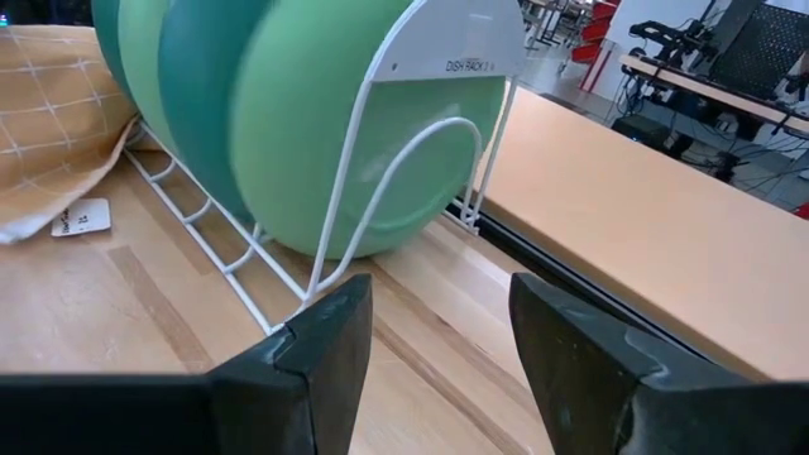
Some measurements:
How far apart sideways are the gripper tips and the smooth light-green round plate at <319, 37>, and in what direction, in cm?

Left: 5.4 cm

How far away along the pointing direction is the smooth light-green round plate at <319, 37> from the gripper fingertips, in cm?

Roughly 13.3 cm

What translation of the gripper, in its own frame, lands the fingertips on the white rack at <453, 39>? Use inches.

Right: 0.7 in, then up: 2.9 in, then forward: 6.6 in

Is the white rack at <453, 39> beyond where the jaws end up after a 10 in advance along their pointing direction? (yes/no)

No

